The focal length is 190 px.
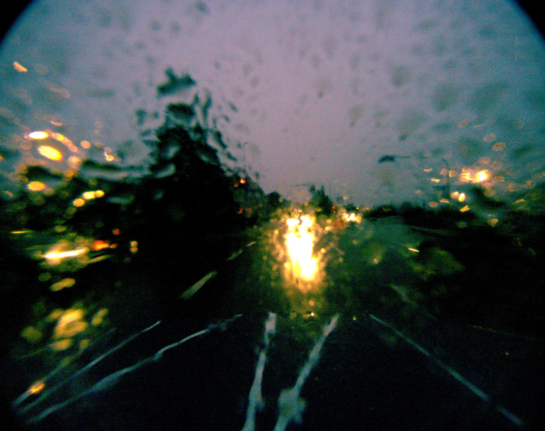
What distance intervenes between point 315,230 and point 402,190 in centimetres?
2381

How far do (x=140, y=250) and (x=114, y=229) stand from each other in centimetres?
351

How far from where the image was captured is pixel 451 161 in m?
14.3

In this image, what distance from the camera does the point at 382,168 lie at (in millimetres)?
15510

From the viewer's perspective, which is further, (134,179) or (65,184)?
(134,179)

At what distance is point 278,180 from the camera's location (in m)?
27.4

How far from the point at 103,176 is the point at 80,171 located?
5.18m

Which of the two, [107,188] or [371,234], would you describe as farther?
[107,188]

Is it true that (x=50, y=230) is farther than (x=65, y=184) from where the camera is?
No

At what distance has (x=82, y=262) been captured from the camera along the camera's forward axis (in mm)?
5000

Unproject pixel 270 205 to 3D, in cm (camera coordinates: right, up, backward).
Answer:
(-101, 442, -6774)

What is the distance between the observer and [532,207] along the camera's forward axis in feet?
107

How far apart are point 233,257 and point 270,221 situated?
32.5m

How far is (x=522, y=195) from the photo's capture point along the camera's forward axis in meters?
34.8

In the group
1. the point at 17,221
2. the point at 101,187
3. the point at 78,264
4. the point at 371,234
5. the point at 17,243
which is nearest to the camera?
the point at 78,264

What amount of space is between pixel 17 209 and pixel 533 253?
149 feet

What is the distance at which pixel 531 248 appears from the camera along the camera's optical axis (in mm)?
2336

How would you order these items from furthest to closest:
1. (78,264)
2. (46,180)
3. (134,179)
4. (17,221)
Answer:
(134,179), (46,180), (17,221), (78,264)

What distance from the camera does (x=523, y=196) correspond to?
34592 mm

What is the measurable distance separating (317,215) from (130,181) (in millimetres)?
38968

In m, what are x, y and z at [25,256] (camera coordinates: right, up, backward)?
(-5.80, -0.90, -4.47)

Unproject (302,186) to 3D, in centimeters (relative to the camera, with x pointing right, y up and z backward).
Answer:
(400, 433, -2681)

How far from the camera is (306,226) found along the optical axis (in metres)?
17.7
